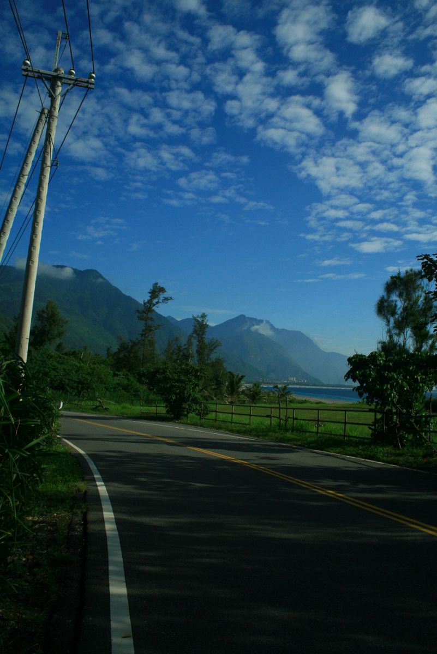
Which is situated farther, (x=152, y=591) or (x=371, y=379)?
(x=371, y=379)

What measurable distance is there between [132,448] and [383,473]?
733cm

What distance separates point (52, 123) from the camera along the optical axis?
1230 cm

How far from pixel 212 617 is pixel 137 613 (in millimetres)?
591

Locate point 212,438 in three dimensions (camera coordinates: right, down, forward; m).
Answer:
(-0.22, 4.20, 18.89)

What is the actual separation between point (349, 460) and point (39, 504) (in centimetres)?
879

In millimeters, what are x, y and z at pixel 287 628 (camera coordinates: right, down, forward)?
(517, 2252, 3764)

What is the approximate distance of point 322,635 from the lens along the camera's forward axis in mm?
3666

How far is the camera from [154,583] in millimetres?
4582

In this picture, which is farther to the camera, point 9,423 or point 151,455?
point 151,455

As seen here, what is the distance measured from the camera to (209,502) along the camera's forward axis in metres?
7.86

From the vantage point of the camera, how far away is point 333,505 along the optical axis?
25.6 feet

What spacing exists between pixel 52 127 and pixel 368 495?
1082cm

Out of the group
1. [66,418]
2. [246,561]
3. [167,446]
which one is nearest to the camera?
[246,561]

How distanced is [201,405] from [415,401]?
16915 mm

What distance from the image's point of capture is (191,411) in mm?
31219

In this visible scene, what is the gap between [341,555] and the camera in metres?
5.45

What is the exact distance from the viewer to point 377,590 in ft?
14.8

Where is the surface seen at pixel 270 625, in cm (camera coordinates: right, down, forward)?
(39, 225, 380)

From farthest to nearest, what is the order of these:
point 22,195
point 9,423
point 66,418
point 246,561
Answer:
point 66,418 → point 22,195 → point 246,561 → point 9,423

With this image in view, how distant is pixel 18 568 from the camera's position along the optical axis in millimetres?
4758

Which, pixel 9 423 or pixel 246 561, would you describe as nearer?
pixel 9 423

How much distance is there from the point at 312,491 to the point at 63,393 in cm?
4842
